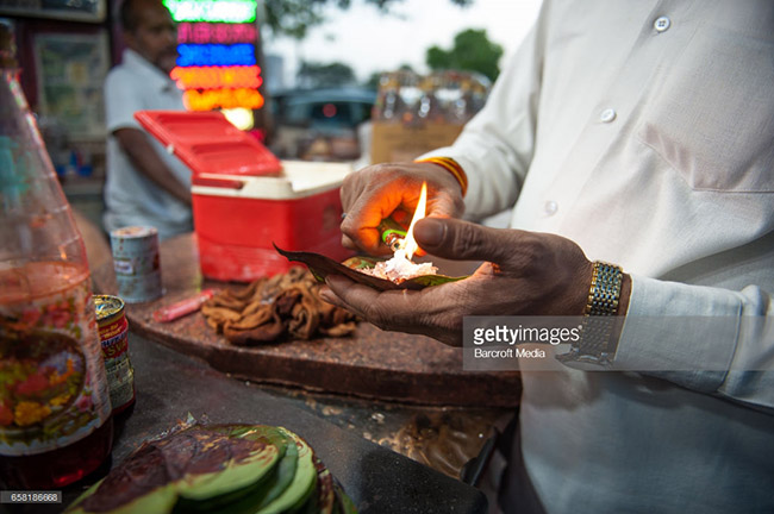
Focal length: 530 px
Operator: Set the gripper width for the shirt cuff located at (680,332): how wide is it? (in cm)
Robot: 6.8 cm.
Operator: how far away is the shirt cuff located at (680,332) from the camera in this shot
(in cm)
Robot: 37.4 cm.
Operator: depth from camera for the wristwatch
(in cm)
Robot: 37.1 cm.
